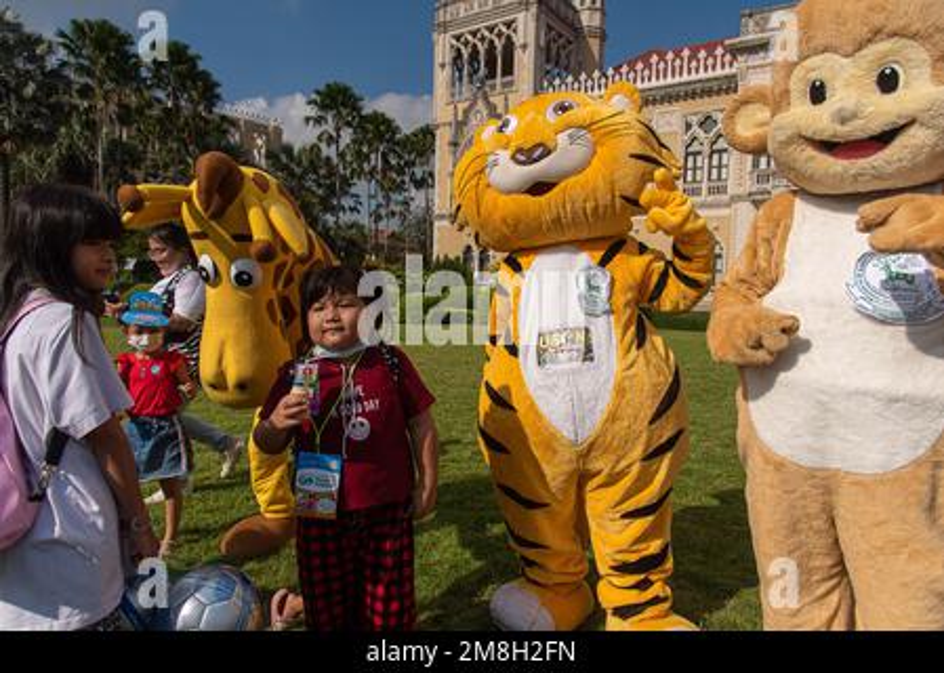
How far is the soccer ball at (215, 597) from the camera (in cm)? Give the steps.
Endpoints: (168, 601), (263, 601)
Physical size ≈ 29.0 cm
Size in the image = 263 - 168 = 95 px
Focal length ≈ 680 px
Distance from the camera = focal length · physical size / size in the image = 680 · 29.0 / 95 = 207.6 cm
